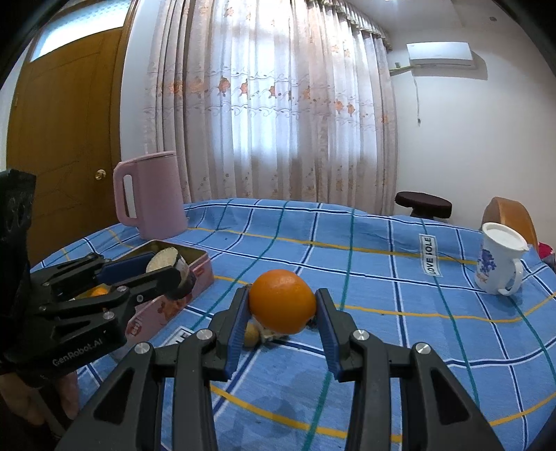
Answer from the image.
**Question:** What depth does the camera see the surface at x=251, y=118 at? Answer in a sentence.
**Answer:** The surface at x=251, y=118 sits about 1.17 metres away.

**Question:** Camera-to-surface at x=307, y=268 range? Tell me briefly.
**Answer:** About 0.34 metres.

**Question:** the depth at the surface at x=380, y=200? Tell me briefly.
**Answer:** Depth: 2.14 metres.

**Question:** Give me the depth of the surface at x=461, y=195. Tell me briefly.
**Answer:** Approximately 1.65 metres.

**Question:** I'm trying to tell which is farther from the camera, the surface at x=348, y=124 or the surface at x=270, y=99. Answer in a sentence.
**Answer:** That's the surface at x=348, y=124.

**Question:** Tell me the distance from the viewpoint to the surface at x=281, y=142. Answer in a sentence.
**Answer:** I'd estimate 1.31 metres.

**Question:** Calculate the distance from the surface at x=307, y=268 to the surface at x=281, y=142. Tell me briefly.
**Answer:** approx 1.19 metres

